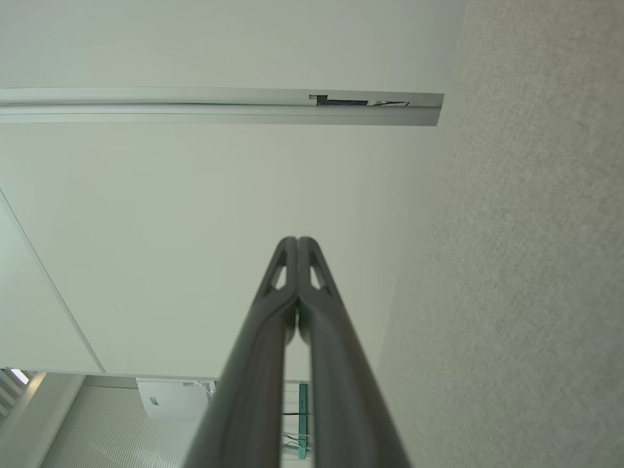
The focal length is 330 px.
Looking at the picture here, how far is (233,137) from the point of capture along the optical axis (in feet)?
2.221

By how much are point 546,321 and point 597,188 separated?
0.076 m

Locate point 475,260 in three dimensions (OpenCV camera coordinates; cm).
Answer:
(12.6, 2.0, 25.8)

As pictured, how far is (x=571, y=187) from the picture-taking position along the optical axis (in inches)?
6.56

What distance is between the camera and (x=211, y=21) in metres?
0.548

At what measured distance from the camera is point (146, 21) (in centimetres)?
54.6

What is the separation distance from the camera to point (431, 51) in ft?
1.909

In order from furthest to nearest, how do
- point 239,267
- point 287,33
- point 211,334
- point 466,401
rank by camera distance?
point 211,334 → point 239,267 → point 287,33 → point 466,401

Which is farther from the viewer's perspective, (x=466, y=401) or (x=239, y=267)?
(x=239, y=267)

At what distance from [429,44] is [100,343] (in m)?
1.291

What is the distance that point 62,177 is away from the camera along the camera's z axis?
0.727 m

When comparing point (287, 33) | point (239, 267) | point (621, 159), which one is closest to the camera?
point (621, 159)

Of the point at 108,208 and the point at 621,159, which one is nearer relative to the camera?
the point at 621,159

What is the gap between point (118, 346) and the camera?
1116 mm

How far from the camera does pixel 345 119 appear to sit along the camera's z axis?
658 millimetres

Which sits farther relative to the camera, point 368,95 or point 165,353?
point 165,353

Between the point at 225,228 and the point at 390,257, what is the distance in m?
0.436

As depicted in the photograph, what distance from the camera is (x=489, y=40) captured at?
0.252 m

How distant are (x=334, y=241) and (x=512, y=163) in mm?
640

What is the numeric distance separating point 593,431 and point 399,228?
0.684 meters

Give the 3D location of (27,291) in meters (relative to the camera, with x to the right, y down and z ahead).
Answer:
(-0.861, 0.175, 0.947)

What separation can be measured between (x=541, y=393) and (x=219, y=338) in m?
1.041

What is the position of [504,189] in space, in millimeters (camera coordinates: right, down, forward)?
(129, -30, 224)
